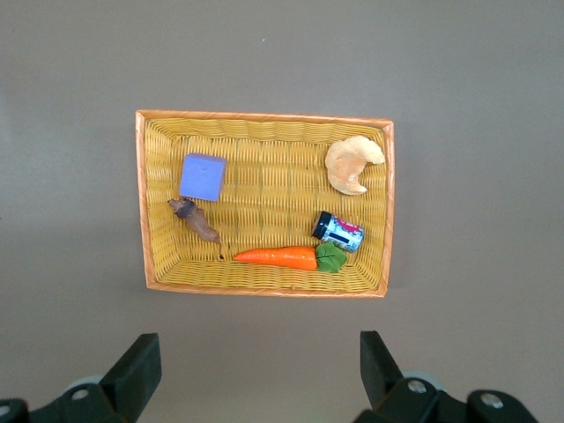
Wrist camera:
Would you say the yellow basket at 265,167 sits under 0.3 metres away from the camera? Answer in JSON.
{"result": false}

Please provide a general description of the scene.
A rectangular woven container rests on a plain grey surface and holds several small objects, including a carrot, a croissant, a blue block, a small can and a brown rodent figure. Two black gripper fingers are visible along the lower edge of the view.

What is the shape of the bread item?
The bread item has a curved crescent shape.

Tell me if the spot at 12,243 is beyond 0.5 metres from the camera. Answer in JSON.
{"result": true}

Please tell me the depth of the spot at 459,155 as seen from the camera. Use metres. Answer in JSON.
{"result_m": 0.586}

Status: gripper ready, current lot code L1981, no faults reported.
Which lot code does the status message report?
The status message reports lot code L1981.

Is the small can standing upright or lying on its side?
Lying on its side

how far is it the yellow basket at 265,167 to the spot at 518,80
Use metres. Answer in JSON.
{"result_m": 0.451}

